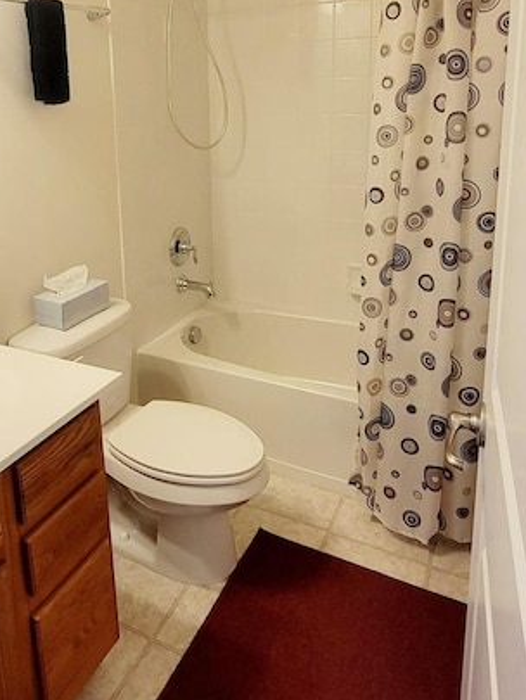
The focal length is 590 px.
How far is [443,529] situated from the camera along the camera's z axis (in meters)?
2.25

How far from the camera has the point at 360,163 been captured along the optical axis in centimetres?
252

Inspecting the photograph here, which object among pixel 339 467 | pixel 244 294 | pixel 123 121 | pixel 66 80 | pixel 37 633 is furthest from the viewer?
pixel 244 294

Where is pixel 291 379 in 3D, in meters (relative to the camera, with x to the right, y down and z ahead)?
(0.09, 0.08, 2.40)

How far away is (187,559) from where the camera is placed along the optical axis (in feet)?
6.50

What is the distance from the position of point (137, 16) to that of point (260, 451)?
1605mm

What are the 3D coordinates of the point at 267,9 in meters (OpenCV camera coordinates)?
(0.03, -1.49, 2.38)

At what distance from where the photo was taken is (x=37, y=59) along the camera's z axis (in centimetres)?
152

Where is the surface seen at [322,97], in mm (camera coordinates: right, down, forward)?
(257, -1095, 2455)

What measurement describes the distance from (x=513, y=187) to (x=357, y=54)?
5.87ft

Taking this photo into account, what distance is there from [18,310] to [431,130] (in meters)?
1.40

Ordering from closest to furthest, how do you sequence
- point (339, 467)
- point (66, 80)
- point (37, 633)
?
1. point (37, 633)
2. point (66, 80)
3. point (339, 467)

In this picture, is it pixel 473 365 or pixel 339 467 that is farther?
pixel 339 467

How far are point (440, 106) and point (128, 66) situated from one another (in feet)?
3.58

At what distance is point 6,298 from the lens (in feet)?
5.52

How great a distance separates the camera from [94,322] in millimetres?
1847

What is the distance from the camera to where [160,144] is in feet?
7.51

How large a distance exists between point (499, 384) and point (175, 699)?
122 centimetres

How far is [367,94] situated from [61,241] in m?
1.42

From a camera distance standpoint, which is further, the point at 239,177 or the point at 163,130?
the point at 239,177

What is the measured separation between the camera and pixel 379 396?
2.20m

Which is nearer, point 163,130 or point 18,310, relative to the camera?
point 18,310

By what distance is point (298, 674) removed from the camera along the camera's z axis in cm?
178
